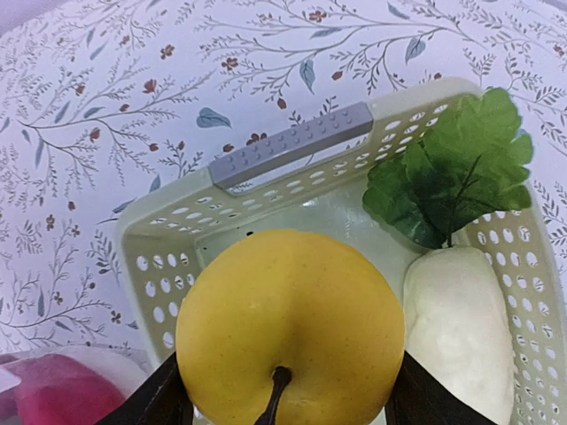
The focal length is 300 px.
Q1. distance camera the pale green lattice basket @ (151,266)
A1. 159 mm

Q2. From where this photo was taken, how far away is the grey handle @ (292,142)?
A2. 134 mm

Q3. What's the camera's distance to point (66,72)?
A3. 277 mm

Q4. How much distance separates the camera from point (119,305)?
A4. 227 mm

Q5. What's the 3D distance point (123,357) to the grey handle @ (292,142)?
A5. 231 mm

